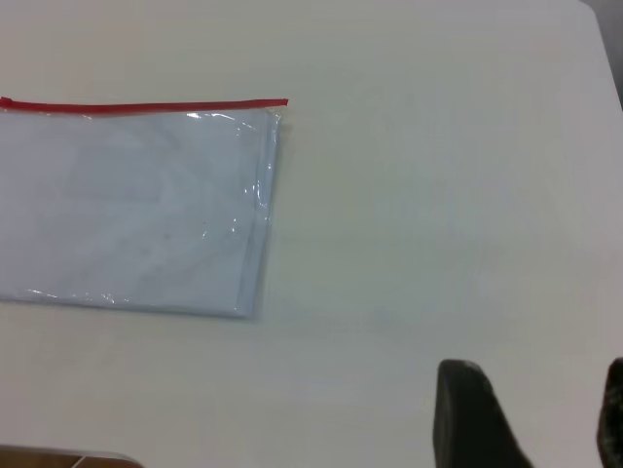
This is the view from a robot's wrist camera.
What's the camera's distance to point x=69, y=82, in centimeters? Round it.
about 65 centimeters
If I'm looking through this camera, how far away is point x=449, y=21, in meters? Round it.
about 0.69 meters
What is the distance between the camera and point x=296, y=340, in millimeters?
about 494 millimeters
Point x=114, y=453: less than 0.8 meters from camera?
yes
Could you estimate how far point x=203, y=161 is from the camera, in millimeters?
about 591 millimeters
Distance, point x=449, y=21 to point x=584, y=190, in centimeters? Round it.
about 26 centimeters
